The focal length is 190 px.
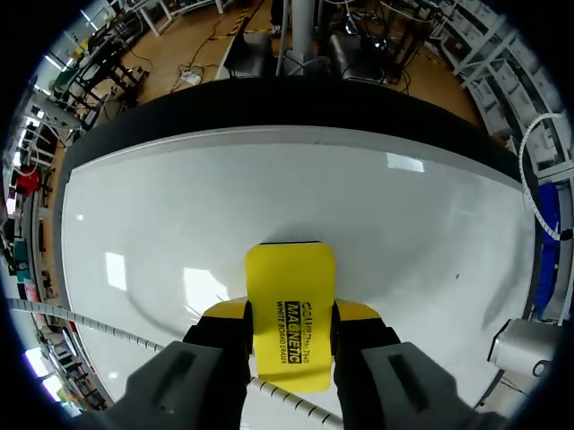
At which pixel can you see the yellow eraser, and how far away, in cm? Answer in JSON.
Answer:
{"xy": [289, 278], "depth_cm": 9.3}

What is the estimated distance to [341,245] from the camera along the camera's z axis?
125 mm

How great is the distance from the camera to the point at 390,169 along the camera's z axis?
12.9 centimetres

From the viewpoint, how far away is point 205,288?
0.125m

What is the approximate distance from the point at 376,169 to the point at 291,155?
64 millimetres

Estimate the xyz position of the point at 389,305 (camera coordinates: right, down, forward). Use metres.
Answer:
(0.076, 0.067, 0.121)

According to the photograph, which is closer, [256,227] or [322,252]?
[322,252]

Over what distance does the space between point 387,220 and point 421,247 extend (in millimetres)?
40

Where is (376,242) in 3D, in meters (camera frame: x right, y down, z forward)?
(0.060, 0.016, 0.125)

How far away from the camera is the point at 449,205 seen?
12.5 cm

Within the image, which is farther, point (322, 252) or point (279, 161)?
point (279, 161)

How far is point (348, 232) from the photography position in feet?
0.413

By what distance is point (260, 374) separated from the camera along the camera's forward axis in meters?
0.085

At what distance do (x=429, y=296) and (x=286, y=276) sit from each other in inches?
5.06

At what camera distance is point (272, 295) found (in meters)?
0.091

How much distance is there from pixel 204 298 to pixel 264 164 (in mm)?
110

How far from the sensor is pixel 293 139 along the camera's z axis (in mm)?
131

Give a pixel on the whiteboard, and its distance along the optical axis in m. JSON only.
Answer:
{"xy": [179, 206], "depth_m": 0.130}
